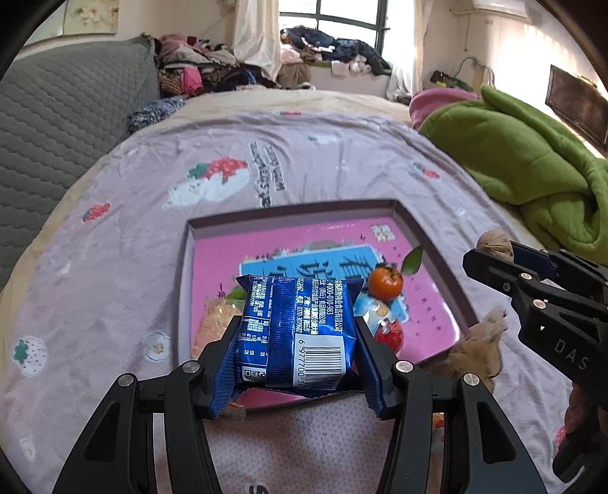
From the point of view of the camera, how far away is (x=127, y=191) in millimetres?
357

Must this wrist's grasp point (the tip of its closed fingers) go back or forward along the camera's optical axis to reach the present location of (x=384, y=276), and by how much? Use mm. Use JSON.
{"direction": "forward", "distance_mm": 100}

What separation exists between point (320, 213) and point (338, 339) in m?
0.238

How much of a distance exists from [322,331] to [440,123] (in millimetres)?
742

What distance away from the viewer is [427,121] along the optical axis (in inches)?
21.90

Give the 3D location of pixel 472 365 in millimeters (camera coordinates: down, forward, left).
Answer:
(86, 140, -142)

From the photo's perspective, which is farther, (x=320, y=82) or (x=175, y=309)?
(x=320, y=82)

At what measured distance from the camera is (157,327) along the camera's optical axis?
0.201m

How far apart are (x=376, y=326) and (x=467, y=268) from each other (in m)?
0.082

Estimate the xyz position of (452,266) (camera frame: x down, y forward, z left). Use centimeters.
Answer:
(0.8, 28.3, -21.5)

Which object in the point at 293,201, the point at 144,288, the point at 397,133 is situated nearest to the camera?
the point at 144,288

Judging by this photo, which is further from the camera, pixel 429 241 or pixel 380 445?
pixel 429 241

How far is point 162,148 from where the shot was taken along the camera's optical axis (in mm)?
474

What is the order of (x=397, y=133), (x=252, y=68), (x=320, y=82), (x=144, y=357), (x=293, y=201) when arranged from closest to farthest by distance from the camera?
1. (x=144, y=357)
2. (x=293, y=201)
3. (x=397, y=133)
4. (x=252, y=68)
5. (x=320, y=82)

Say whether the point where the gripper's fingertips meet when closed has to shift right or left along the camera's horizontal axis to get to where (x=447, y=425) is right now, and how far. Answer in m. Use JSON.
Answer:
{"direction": "right", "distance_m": 0.054}

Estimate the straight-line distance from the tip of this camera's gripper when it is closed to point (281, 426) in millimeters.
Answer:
106

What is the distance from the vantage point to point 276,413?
165mm

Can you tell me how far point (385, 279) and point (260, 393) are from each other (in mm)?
162

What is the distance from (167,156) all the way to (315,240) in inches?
16.52

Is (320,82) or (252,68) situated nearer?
(252,68)

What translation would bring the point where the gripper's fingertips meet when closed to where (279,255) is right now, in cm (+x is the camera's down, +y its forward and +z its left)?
(-4.1, 14.8, 2.4)

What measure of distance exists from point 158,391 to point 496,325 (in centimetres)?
23.2

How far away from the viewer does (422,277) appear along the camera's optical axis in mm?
265

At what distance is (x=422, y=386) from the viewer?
0.208ft

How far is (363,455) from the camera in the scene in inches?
5.44

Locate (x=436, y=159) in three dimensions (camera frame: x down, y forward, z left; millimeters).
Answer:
(-261, 490, -348)

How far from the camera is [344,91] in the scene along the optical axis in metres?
2.108
